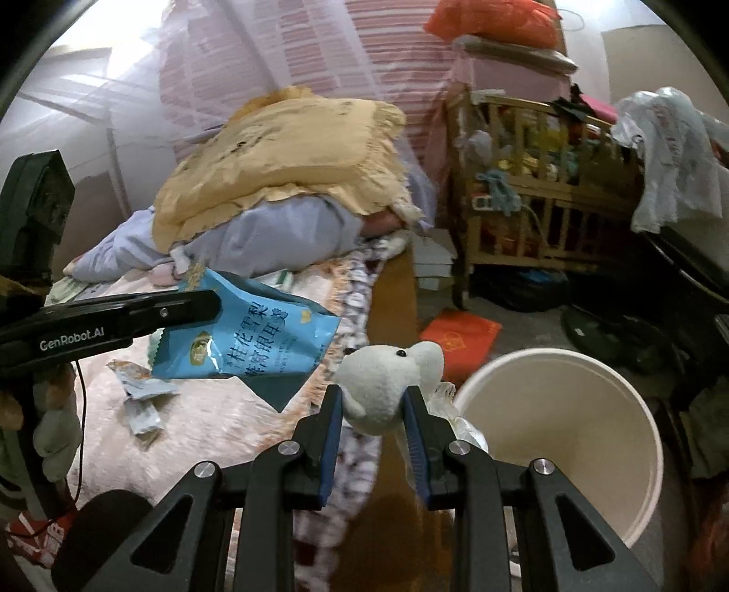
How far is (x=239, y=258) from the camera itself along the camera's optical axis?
0.459 m

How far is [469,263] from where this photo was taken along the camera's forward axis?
0.983 meters

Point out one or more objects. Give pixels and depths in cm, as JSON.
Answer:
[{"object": "pink bedspread", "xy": [205, 424], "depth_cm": 26.2}, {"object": "torn wrapper", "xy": [141, 396], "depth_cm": 25.9}, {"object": "small white plush toy", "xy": [387, 383], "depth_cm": 12.7}, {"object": "cream round bin", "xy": [561, 437], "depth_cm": 32.1}]

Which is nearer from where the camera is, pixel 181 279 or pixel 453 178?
pixel 181 279

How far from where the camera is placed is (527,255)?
91.9cm

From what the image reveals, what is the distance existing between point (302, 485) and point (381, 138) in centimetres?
61.4

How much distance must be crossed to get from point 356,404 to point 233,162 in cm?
57.0

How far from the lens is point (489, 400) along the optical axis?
29.7 cm

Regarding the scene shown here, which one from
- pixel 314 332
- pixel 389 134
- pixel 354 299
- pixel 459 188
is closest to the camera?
pixel 314 332

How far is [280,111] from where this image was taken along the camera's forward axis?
1.571 ft

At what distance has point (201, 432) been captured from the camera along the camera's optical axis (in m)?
0.252

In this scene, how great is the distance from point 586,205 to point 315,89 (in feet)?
3.204

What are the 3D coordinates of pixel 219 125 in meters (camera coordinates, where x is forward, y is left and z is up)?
(0.562, 0.411, 0.551)

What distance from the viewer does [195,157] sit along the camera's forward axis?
56.2 centimetres

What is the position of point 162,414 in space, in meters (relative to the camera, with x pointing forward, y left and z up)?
(0.284, 0.268, -0.120)

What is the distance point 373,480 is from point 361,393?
12.1 cm

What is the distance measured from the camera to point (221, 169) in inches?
18.55

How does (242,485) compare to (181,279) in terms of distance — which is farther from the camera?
(181,279)
